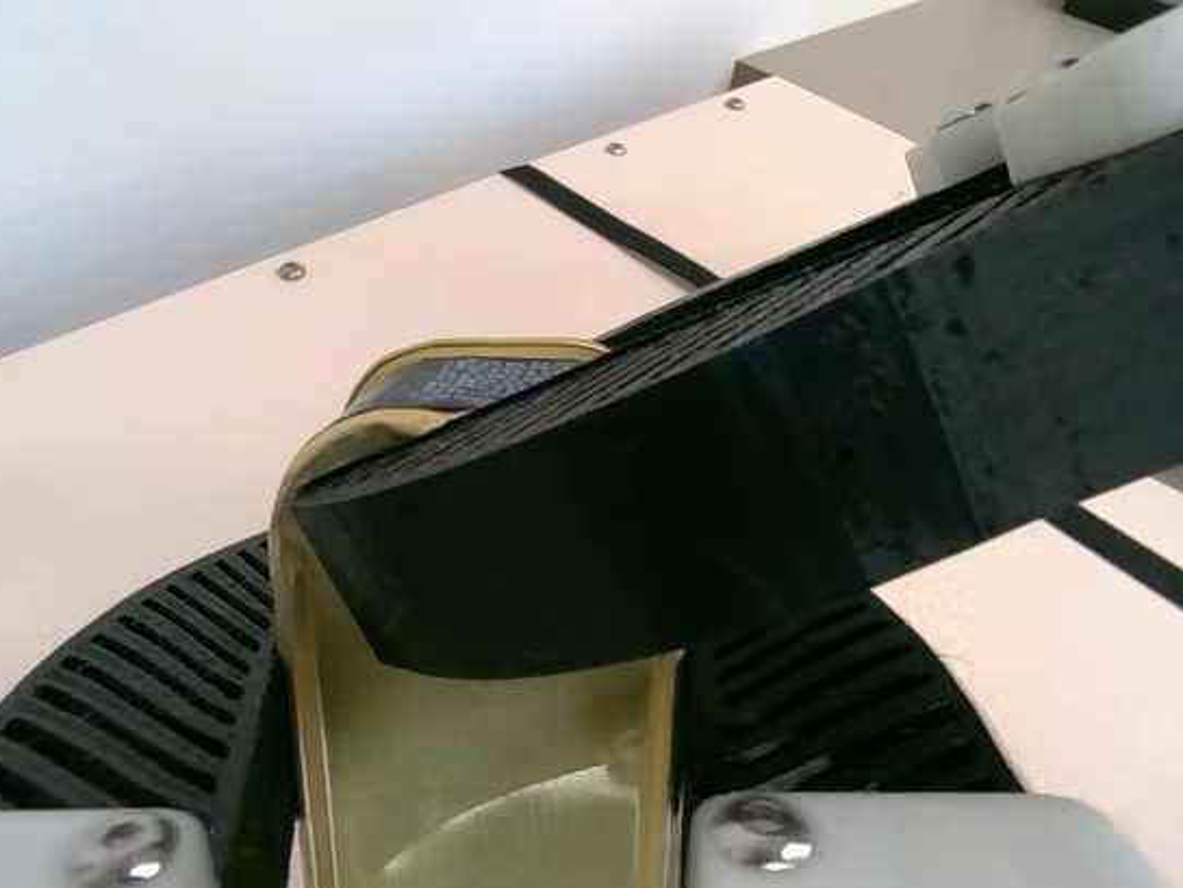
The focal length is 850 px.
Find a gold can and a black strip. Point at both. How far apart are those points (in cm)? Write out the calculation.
Gold can: at (493, 830), depth ≈ 11.0 cm
Black strip: at (554, 194), depth ≈ 53.9 cm
Offset in the image plane ≈ 24.2 cm
Depth offset = 53.9 - 11.0 = 42.9 cm
Total distance = √(offset in the image plane² + depth offset²) = √(24.2² + 42.9²) = 49.3 cm
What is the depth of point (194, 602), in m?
0.11
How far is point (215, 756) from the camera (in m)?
0.09
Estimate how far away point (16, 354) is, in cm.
39.1
